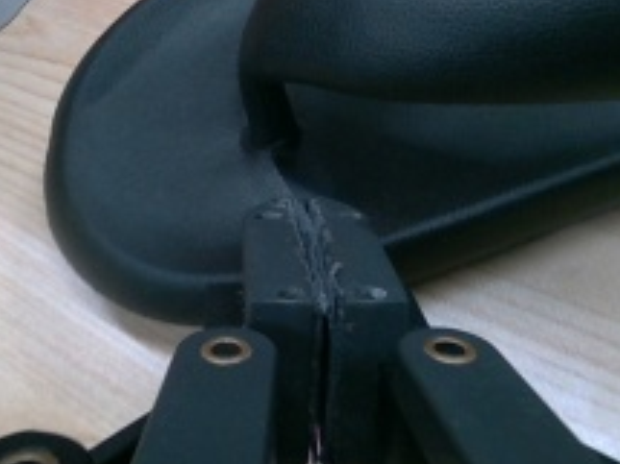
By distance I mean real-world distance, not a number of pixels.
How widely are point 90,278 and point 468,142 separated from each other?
0.293 ft

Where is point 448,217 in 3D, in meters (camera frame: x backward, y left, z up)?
(-0.133, -0.028, 0.003)

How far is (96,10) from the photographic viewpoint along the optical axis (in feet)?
0.659

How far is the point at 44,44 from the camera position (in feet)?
0.642

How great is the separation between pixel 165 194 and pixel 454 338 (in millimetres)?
86

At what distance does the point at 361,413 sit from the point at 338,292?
0.61 inches

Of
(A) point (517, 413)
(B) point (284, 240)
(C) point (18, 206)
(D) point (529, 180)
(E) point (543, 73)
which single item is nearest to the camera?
(A) point (517, 413)

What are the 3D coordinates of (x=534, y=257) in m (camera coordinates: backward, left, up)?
(-0.151, -0.052, -0.006)

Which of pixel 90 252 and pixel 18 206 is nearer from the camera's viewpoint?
pixel 90 252

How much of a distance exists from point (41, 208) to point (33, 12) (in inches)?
3.10

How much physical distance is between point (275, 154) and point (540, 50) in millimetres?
61

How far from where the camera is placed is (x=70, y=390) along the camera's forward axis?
0.475ft

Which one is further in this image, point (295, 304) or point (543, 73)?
point (543, 73)

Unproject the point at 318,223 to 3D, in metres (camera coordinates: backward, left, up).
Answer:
(-0.099, -0.001, 0.001)

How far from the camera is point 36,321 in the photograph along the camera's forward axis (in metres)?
0.153

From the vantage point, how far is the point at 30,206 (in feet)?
0.552

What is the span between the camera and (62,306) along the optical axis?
154 millimetres

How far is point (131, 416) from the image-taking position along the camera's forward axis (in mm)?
141

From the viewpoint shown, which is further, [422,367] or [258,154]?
[258,154]

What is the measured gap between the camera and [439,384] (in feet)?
0.221

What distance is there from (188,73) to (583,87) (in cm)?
9.1

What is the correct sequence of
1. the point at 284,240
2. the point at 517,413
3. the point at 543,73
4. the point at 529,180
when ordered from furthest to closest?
1. the point at 529,180
2. the point at 543,73
3. the point at 284,240
4. the point at 517,413

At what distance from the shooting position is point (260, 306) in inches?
3.06
